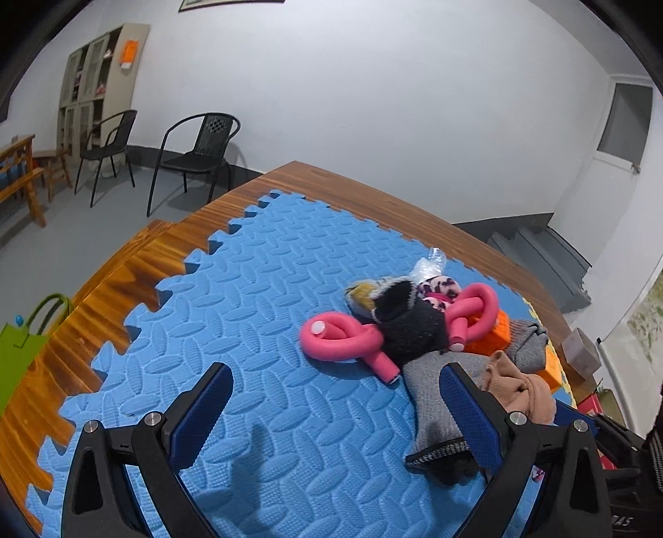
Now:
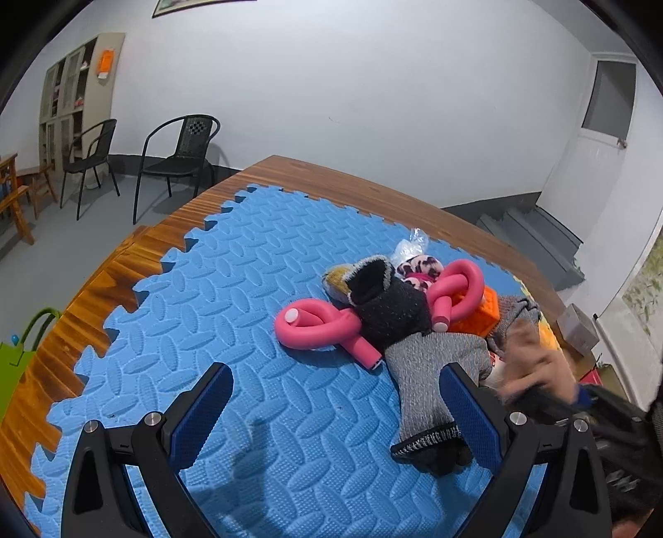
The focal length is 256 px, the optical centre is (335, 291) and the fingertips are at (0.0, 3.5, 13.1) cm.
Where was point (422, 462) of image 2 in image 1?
[433, 472]
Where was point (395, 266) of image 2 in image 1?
[414, 284]
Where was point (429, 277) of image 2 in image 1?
[447, 297]
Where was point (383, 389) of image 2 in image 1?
[399, 402]
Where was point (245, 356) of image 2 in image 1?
[270, 363]
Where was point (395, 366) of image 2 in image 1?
[413, 381]
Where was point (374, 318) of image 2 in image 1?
[398, 336]
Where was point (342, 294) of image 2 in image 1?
[366, 310]
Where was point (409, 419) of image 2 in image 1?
[426, 432]
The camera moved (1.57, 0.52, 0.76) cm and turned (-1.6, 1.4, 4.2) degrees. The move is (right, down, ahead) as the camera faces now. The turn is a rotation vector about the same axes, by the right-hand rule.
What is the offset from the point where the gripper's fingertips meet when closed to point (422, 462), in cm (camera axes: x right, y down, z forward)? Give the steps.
Match in image 1: (433, 472)
Lens distortion: too large to triangulate
Estimated depth ≈ 13.2 cm
Right of the camera ≈ 5.7 cm
Down from the camera ≈ 11.1 cm
Offset = (right, down, depth) - fingertips = (5.7, 11.1, 13.2) - (0.0, 3.5, 13.1) = (5.7, 7.6, 0.1) cm
Between the fingers? no
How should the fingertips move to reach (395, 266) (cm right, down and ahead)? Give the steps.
Match in image 1: (414, 284)
Lens distortion: too large to triangulate
Estimated depth ≈ 28.2 cm
Right of the camera ≈ 6.8 cm
Down from the camera ≈ -2.8 cm
Offset = (right, down, depth) - fingertips = (6.8, -2.8, 28.2) - (0.0, 3.5, 13.1) = (6.8, -6.3, 15.1) cm
Between the fingers? no
